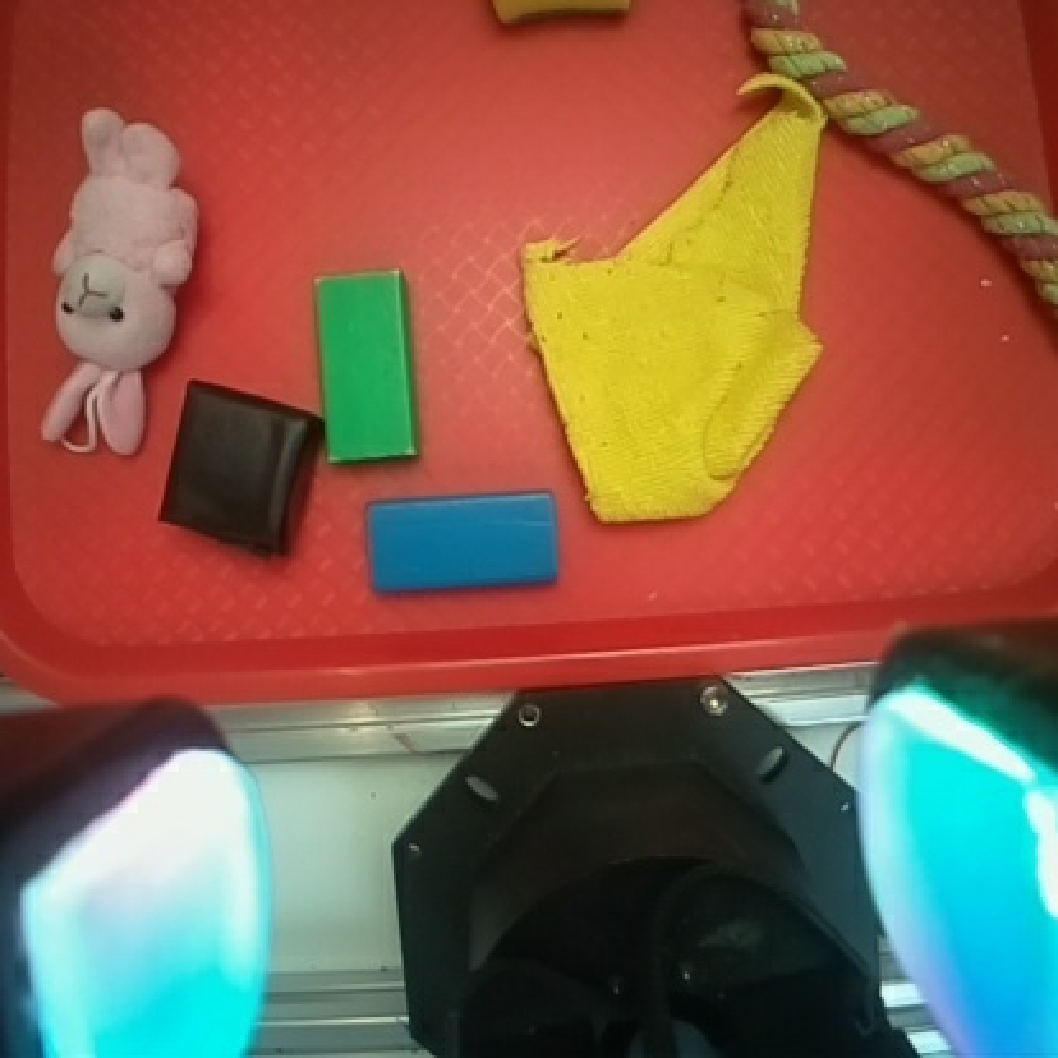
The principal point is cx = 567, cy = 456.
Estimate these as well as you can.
Using a camera-centered coordinate system with x right, y down, z forward, where is the pink plush bunny, in cm?
=> (-15.2, -6.2, 27.9)
